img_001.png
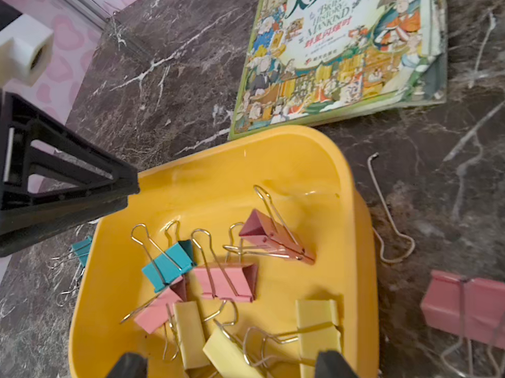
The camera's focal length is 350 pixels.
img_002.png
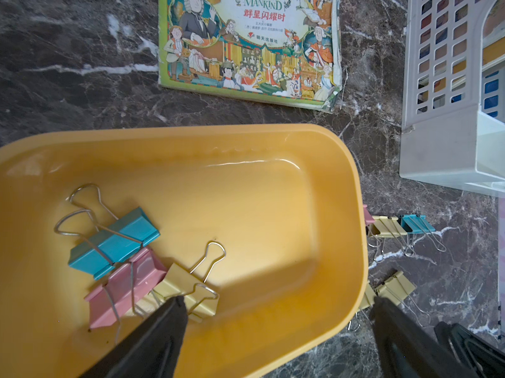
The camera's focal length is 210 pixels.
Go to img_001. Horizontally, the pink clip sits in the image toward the right.
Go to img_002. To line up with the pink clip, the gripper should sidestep left.
